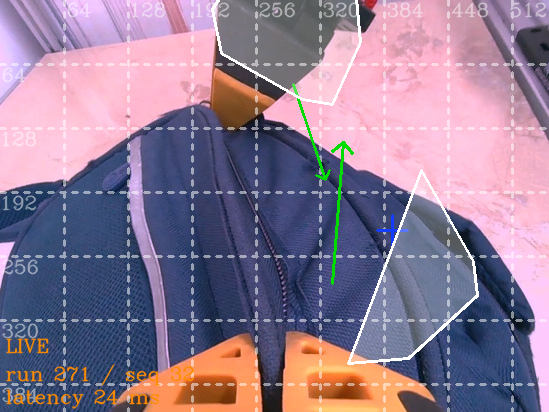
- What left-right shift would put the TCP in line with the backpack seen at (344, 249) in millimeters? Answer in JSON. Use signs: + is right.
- {"right_mm": 25}
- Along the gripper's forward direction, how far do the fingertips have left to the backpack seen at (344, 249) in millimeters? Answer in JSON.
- {"estimate_mm": 46}
